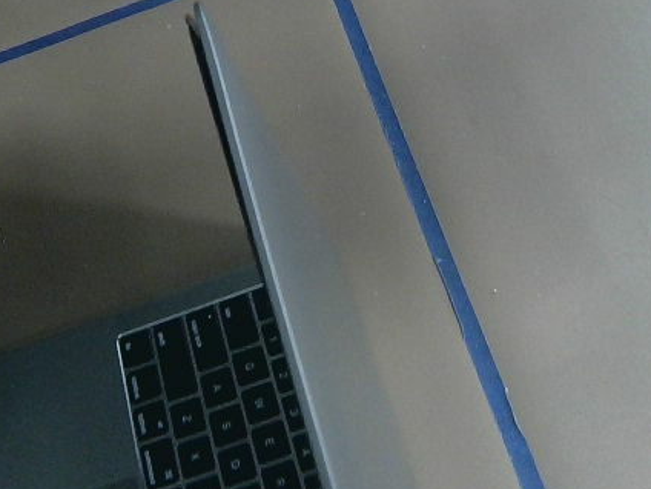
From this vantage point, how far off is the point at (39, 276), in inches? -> It's 16.0 inches away.
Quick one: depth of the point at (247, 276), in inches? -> Approximately 15.2 inches.
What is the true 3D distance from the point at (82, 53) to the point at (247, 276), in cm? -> About 19.5 centimeters apart.
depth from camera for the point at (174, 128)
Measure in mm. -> Maybe 424 millimeters.
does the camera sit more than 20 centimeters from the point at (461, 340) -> Yes
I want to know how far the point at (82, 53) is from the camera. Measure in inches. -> About 17.9 inches from the camera.
